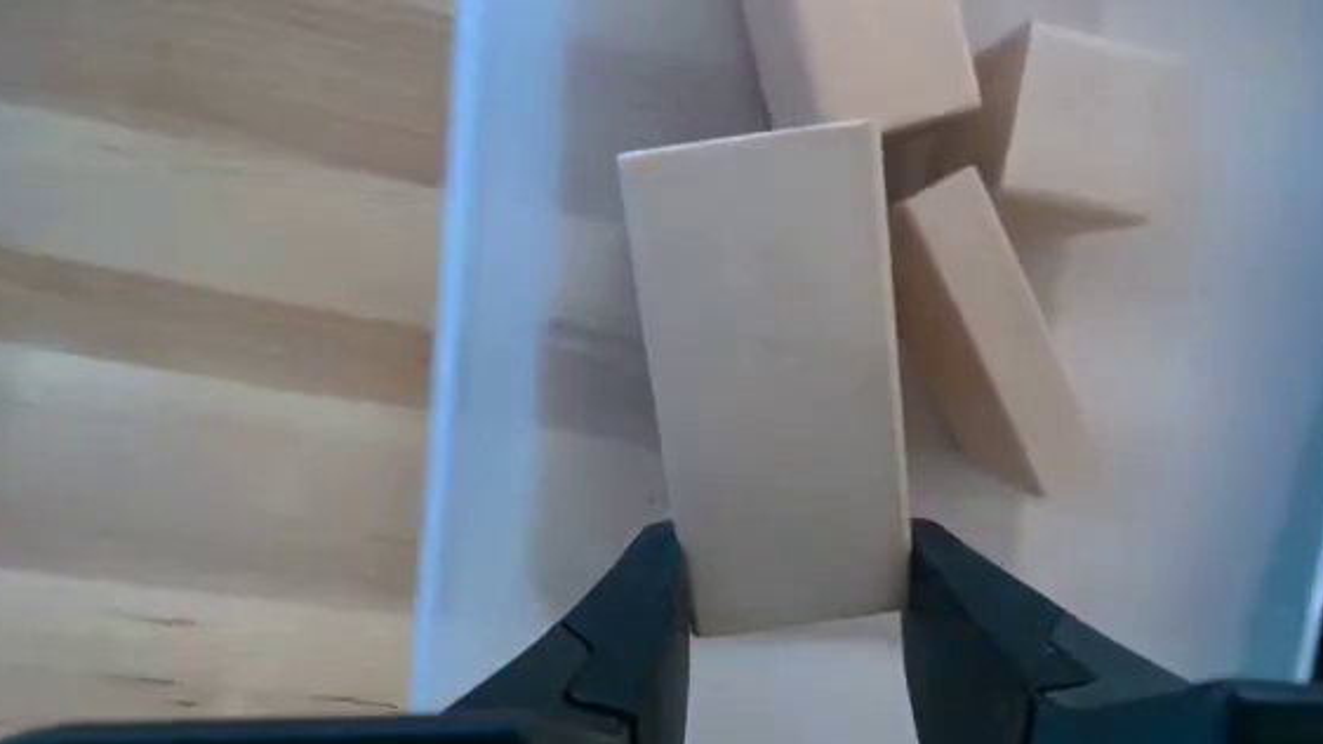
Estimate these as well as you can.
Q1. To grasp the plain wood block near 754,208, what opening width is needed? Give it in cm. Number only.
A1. 3

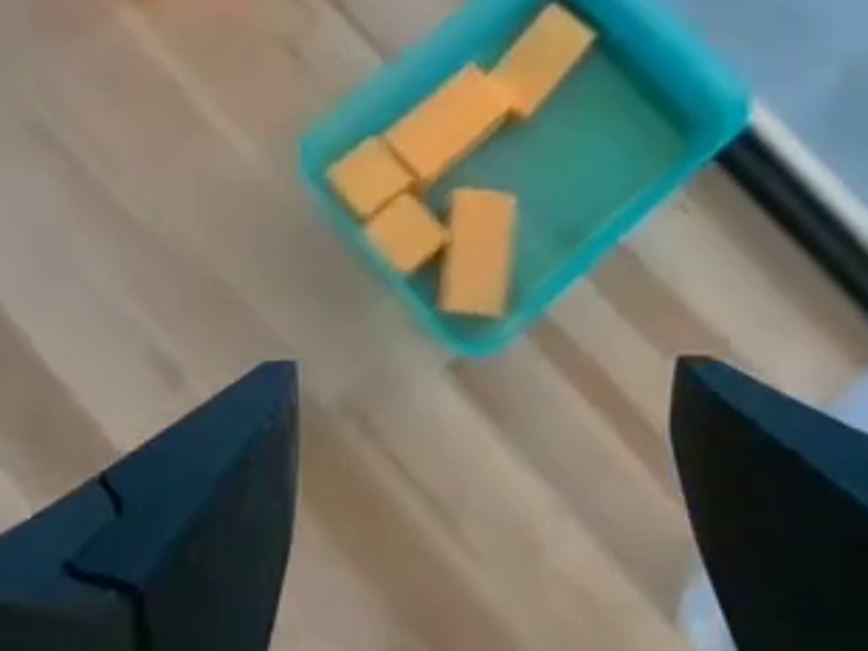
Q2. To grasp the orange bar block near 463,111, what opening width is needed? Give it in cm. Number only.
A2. 3

